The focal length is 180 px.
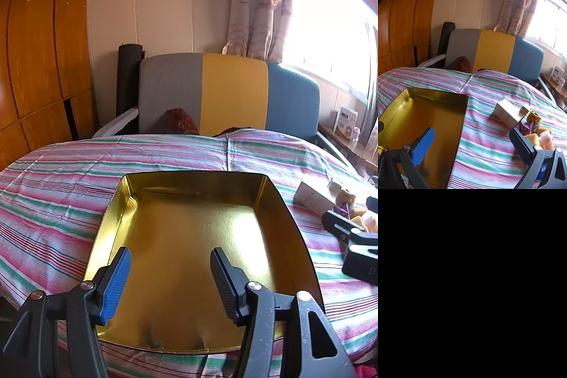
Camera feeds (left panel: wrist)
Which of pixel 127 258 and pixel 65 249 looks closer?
pixel 127 258

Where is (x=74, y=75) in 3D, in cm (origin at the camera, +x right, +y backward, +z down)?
(-77.7, -88.4, -83.6)

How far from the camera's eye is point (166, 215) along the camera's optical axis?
30.4 centimetres

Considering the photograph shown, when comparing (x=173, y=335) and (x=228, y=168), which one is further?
(x=228, y=168)

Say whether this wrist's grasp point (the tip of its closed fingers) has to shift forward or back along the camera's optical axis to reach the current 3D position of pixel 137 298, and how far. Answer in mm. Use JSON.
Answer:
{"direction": "forward", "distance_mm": 63}

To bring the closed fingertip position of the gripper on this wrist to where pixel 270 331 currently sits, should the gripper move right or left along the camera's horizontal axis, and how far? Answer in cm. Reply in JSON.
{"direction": "right", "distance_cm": 4.5}

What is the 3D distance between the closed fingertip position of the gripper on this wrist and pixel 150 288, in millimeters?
118

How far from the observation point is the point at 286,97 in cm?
83.0

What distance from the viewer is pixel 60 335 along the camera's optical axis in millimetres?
124

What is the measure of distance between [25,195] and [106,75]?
1.21 meters

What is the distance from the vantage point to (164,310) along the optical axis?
7.12 inches

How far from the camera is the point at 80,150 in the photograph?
51.9 cm

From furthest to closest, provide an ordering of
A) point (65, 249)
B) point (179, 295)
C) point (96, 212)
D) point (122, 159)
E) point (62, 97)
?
point (62, 97) > point (122, 159) > point (96, 212) > point (65, 249) > point (179, 295)

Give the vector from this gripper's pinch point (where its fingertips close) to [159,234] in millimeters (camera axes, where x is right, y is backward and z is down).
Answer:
(-33, -147, 27)

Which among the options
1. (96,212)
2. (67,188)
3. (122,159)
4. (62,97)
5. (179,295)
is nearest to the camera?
(179,295)

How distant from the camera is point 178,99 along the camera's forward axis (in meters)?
0.94

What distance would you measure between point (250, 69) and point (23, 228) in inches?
46.33

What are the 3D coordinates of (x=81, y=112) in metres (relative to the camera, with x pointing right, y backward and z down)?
(-0.770, -1.065, -0.593)

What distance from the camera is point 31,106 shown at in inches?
23.92

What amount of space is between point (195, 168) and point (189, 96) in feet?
2.25

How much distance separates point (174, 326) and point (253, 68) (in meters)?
1.13

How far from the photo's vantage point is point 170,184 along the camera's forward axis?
13.39 inches

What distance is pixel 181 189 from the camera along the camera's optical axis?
1.136 feet

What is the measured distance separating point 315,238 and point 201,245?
0.749 ft

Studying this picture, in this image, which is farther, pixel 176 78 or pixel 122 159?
pixel 176 78

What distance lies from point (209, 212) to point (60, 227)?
0.28 metres

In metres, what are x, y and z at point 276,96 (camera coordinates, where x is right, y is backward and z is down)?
(0.509, -0.840, -0.533)
